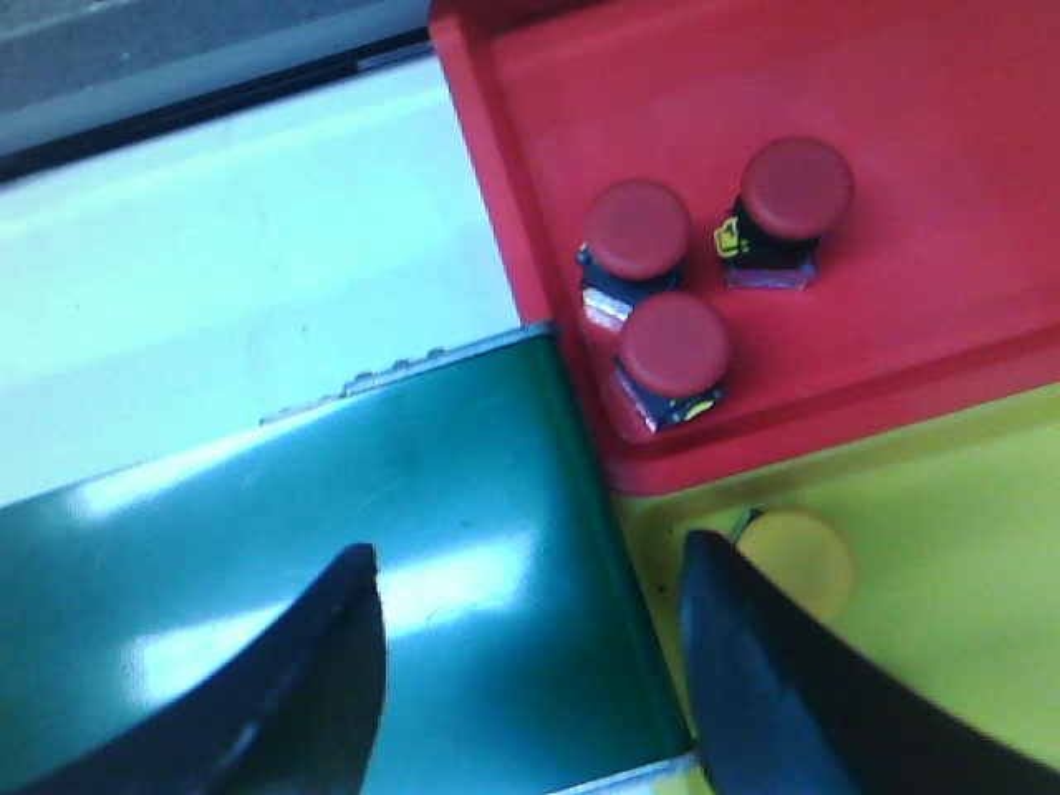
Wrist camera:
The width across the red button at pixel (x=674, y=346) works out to 1.4 inches.
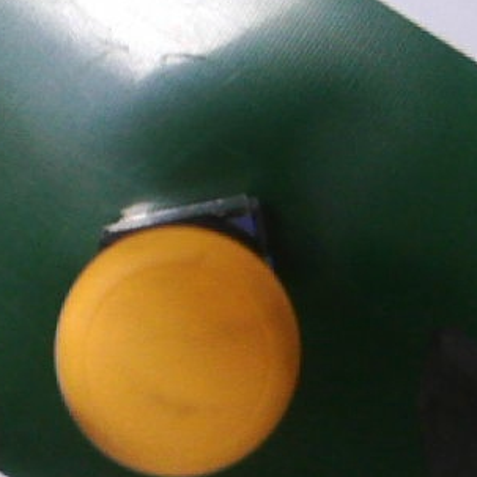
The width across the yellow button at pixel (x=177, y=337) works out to 1.6 inches.
